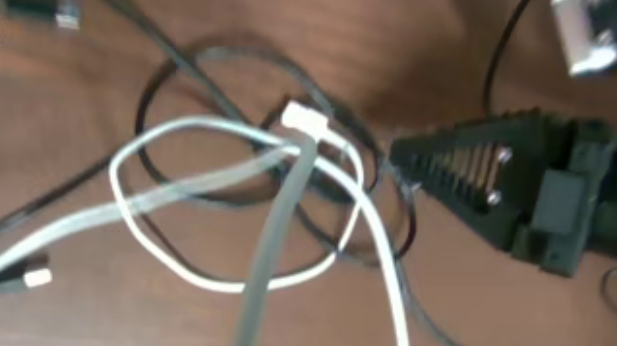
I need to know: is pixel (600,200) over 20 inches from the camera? No
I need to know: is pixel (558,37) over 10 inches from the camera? Yes
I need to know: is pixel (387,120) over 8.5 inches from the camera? Yes
